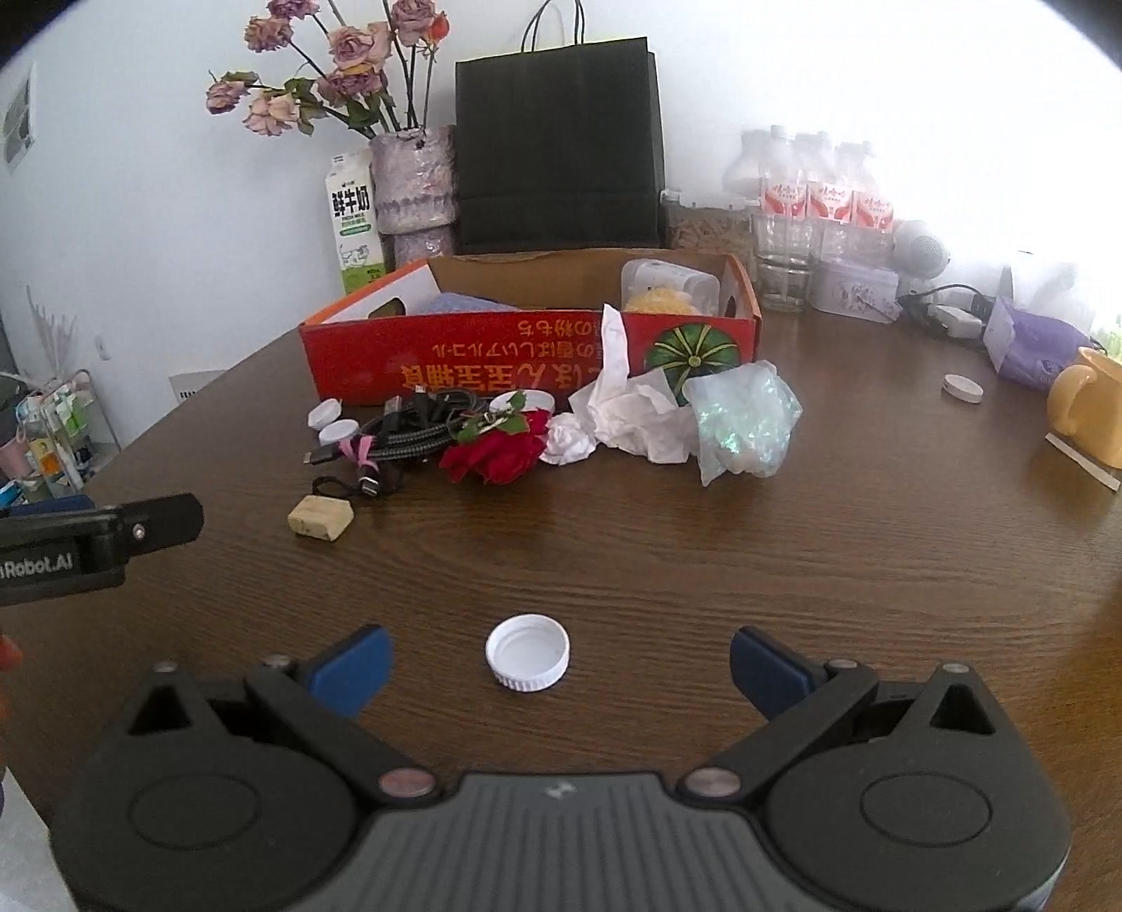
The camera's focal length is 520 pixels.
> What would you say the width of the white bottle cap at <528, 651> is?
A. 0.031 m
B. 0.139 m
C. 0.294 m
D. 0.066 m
A
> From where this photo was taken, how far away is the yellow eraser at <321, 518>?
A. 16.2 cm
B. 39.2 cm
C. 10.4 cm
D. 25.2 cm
D
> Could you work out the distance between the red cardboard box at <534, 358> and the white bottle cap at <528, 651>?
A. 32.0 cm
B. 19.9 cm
B
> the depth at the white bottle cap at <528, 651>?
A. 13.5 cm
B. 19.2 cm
B
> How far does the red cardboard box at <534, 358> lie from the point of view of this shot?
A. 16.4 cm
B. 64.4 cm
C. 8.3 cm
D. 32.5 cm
D
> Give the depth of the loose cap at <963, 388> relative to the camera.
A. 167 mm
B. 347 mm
B
